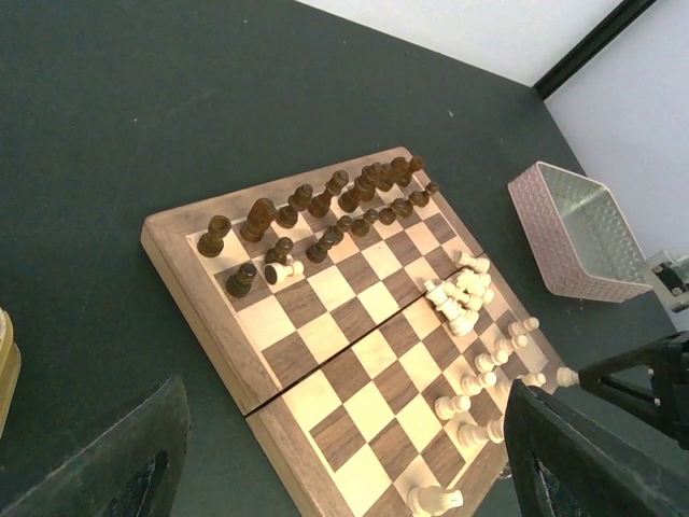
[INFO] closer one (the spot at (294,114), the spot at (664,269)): The spot at (664,269).
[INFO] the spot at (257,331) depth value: 27.5 cm.
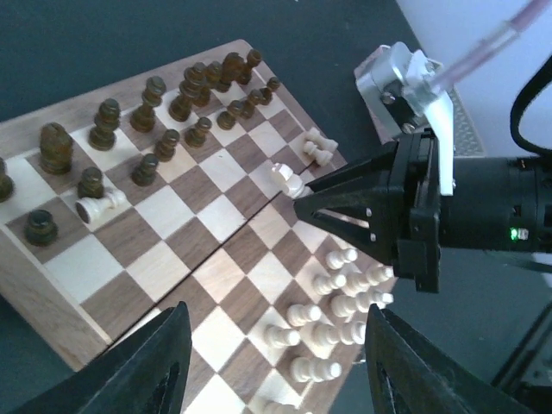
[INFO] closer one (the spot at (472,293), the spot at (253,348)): The spot at (253,348).
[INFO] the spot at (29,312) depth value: 17.6 cm.
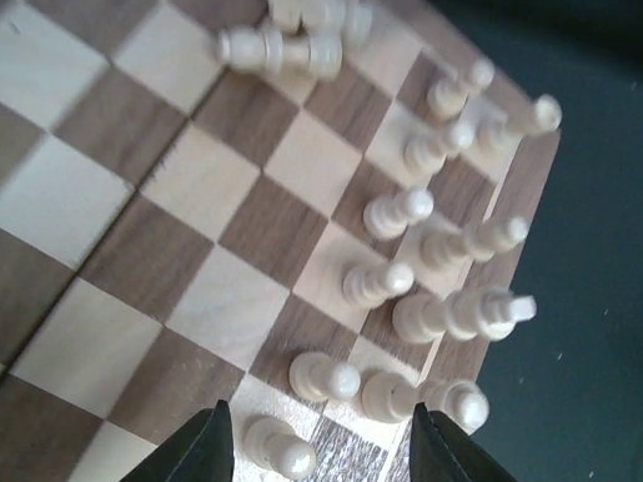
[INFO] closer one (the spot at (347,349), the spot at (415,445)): The spot at (415,445).
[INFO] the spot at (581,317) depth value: 25.8 cm.
